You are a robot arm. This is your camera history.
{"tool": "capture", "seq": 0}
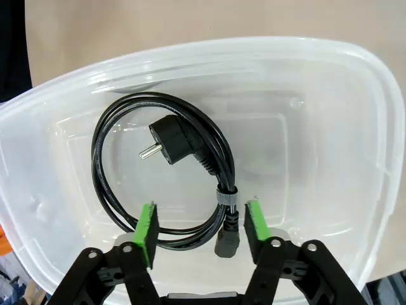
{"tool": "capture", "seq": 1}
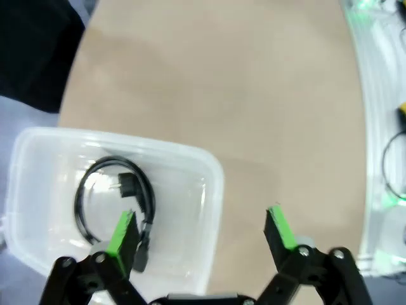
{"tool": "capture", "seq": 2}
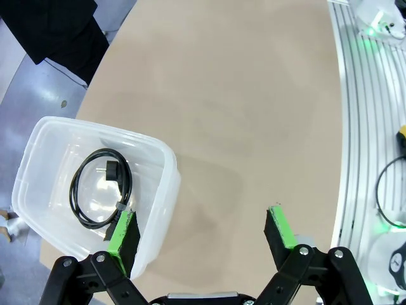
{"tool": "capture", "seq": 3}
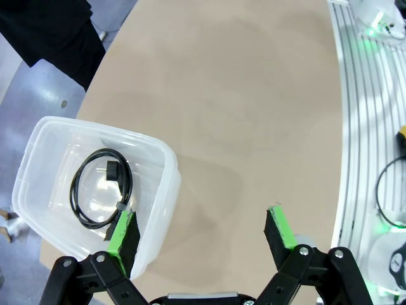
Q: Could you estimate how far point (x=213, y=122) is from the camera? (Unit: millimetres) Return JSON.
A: {"answer_mm": 433}
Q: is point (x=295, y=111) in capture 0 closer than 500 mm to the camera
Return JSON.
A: {"answer": true}
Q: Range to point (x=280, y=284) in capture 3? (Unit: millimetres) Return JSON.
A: {"answer_mm": 72}
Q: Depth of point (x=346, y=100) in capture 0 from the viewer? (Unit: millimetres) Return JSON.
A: {"answer_mm": 186}
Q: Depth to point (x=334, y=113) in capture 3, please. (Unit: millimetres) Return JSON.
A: {"answer_mm": 390}
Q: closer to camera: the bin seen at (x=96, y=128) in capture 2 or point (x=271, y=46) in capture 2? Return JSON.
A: {"answer": "bin seen at (x=96, y=128) in capture 2"}
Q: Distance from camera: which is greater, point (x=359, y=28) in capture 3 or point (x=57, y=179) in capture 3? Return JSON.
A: {"answer": "point (x=359, y=28) in capture 3"}
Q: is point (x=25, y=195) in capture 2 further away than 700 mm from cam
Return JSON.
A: {"answer": false}
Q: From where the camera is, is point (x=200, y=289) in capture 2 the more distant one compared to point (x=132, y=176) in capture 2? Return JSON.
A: {"answer": false}
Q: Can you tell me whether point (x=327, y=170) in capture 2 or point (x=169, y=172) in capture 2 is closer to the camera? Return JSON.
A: {"answer": "point (x=169, y=172) in capture 2"}
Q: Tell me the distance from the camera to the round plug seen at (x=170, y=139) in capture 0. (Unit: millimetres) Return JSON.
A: {"answer_mm": 174}
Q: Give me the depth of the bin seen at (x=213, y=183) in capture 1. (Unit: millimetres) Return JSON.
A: {"answer_mm": 251}
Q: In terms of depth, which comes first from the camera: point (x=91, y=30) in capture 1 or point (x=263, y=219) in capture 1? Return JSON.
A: {"answer": "point (x=263, y=219) in capture 1"}
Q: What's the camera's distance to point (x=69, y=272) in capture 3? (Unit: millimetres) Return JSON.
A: {"answer_mm": 76}
